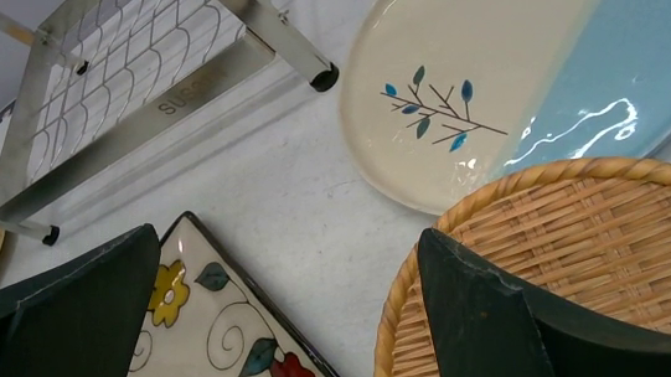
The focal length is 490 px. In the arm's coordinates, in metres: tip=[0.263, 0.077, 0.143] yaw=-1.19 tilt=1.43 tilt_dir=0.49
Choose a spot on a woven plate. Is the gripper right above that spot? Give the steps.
Woven plate: pixel (603, 231)
Spot straight below the gripper: (448, 318)
Gap right in the picture ≈ 0.075 m
Gap up in the picture ≈ 0.024 m
Picture right, in the arm's axes = (cos(yaw), sin(yaw)) = (cos(-1.19), sin(-1.19)) = (0.372, -0.928)
Picture up, in the arm's axes = (-sin(yaw), cos(yaw)) = (0.928, 0.372)
Move = gap right * picture right + gap up * picture up = 0.075 * (0.372, -0.928) + 0.024 * (0.928, 0.372) = (0.050, -0.061) m
Goal = tip + move = (0.263, 0.077) + (0.050, -0.061) = (0.313, 0.016) m
Length of the move = sqrt(0.050^2 + (-0.061)^2) = 0.079 m
Lined up (within 0.02 m)? 0.079 >= 0.02, so no
